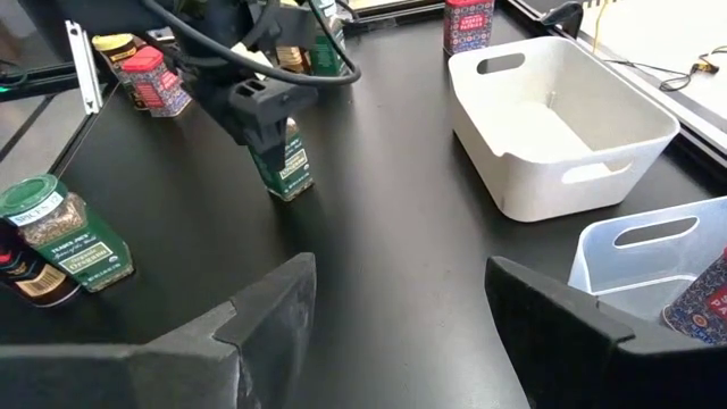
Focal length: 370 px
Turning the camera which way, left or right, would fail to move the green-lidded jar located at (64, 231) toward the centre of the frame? Right
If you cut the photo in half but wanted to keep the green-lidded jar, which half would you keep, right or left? Left
